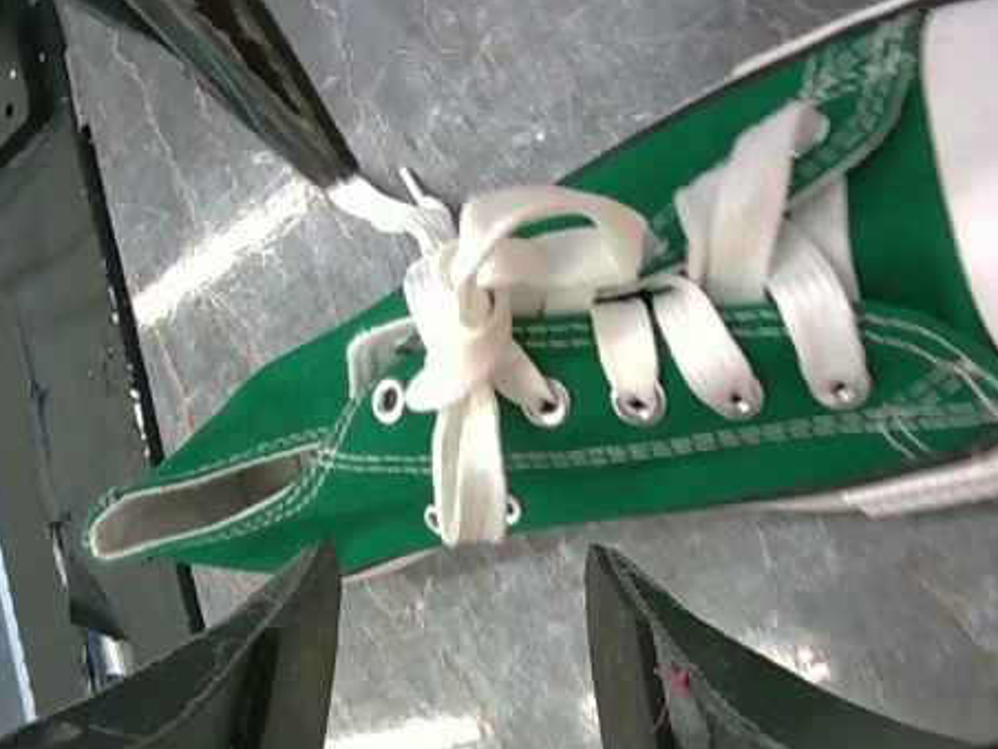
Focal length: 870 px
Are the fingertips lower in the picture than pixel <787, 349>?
Yes

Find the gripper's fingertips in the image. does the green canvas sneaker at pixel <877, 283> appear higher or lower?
Higher

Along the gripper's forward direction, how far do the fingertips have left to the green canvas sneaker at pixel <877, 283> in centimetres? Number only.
3.3

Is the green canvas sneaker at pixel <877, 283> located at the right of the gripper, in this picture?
Yes

